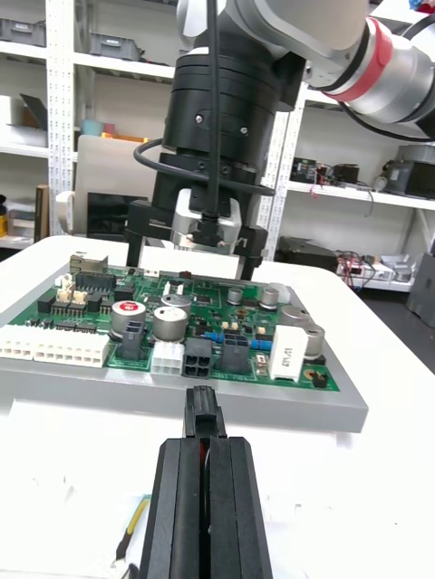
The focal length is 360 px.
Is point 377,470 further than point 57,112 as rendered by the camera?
No

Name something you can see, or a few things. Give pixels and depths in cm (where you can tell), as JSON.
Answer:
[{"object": "board", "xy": [136, 317], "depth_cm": 18.3}, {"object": "thin wire", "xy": [134, 521]}, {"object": "plug", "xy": [204, 418], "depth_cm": 11.3}, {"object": "black socket", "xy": [198, 362], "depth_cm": 16.0}]

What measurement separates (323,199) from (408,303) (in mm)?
1075

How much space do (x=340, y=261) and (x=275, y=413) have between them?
270.8cm

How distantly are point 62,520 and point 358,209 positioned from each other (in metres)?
3.066

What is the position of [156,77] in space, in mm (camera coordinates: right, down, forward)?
(-365, -1328, 2215)

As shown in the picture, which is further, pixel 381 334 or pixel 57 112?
pixel 57 112

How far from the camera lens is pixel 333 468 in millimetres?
174

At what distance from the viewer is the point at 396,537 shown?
26.4 centimetres

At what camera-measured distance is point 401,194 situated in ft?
8.557

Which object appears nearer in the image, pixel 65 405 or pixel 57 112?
pixel 65 405

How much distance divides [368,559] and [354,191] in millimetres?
2602

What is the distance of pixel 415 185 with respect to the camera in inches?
100.80

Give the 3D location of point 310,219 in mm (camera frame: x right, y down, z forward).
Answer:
(778, -560, 2884)

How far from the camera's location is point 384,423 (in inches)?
15.22

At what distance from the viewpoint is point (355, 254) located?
288.1cm

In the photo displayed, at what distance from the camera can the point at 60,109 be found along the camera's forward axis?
2.136m

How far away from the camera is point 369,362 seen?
512 millimetres
